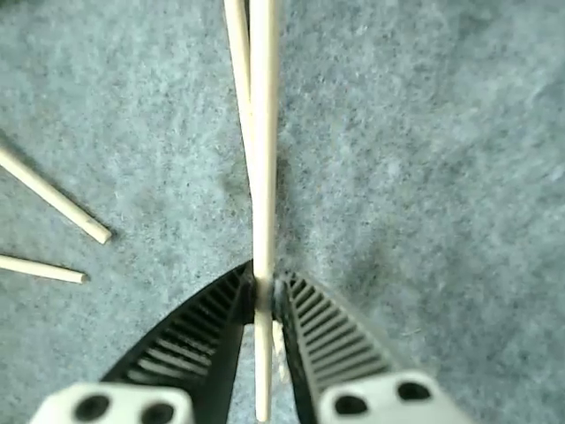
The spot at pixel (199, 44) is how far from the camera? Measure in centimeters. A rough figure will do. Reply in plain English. 13 cm or so.
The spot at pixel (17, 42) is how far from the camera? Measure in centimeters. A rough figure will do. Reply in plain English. 16 cm or so.
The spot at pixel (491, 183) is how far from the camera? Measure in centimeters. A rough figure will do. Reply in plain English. 12 cm or so.
